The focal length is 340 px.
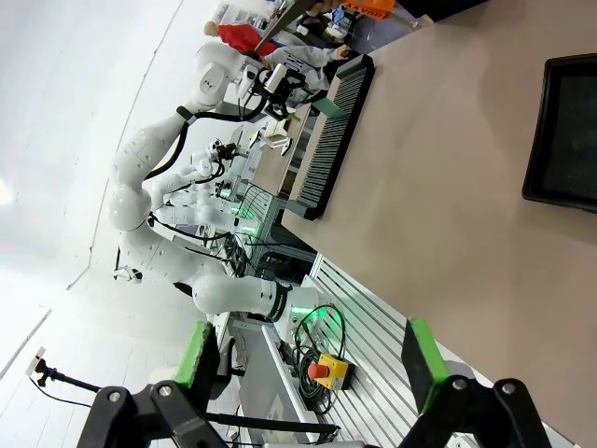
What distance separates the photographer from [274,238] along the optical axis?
2.212 metres

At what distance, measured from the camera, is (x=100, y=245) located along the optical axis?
5028 mm

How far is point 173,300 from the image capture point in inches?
215.23

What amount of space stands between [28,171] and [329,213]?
5.645 meters

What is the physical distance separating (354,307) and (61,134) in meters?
5.423

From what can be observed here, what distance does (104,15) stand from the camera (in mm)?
3814

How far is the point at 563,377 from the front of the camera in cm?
22.8

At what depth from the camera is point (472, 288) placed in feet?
1.253

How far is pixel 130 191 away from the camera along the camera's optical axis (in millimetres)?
822

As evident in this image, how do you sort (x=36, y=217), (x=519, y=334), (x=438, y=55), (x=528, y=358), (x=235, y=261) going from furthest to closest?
(x=36, y=217) > (x=235, y=261) > (x=438, y=55) > (x=519, y=334) > (x=528, y=358)

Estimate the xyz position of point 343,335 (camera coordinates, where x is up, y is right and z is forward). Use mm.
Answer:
(-284, 120, 877)

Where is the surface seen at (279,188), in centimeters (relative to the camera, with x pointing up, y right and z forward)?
(26.1, -12.2, 203.2)

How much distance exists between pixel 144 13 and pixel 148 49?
63.1cm

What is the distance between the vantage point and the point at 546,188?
0.981 ft

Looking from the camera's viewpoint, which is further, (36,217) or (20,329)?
(36,217)

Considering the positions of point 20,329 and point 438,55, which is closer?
point 438,55

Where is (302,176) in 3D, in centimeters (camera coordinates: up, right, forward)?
(17.8, 1.1, 109.6)

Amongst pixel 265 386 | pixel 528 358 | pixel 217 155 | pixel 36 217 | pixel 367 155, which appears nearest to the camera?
pixel 528 358

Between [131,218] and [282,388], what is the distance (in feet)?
2.232

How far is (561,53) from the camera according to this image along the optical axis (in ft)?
0.986

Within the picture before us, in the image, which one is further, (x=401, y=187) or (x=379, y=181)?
(x=379, y=181)

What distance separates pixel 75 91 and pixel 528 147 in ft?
18.701

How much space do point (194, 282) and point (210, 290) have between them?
0.203ft
